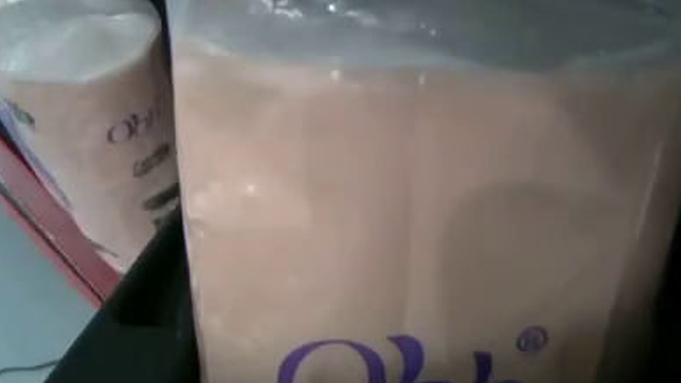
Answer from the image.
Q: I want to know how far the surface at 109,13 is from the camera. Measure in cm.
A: 25.8 cm
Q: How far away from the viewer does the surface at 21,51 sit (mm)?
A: 253 mm
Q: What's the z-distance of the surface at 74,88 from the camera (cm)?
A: 25.1 cm
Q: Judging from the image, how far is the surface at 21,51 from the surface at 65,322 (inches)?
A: 43.4 in
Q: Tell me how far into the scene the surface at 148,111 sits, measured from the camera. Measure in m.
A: 0.281 m
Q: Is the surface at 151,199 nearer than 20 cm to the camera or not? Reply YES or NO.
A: NO
